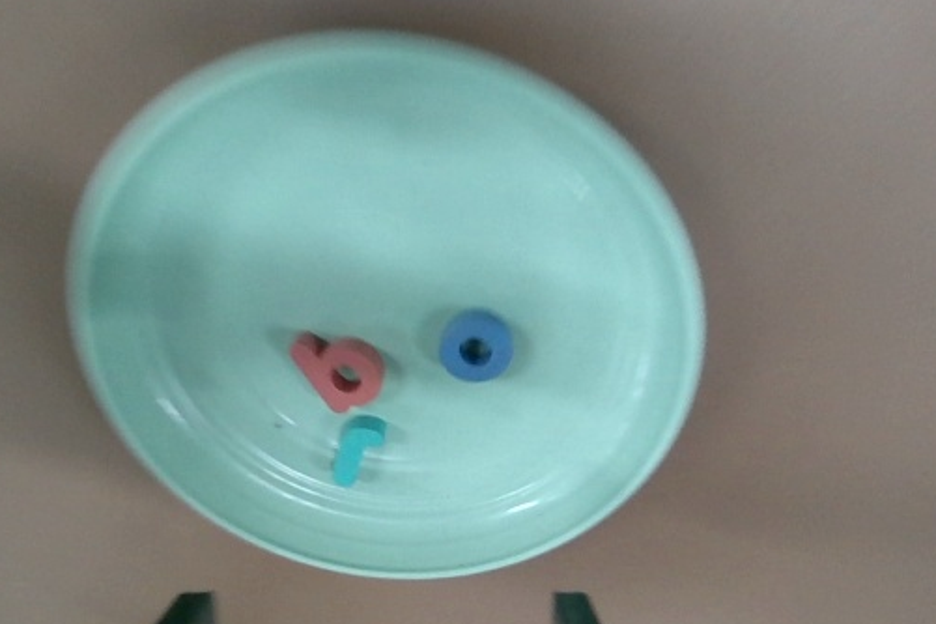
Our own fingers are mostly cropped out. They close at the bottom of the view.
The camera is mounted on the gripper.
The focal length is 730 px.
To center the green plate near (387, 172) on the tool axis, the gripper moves 3 mm left and 110 mm up.
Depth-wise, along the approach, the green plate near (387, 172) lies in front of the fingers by 69 mm.
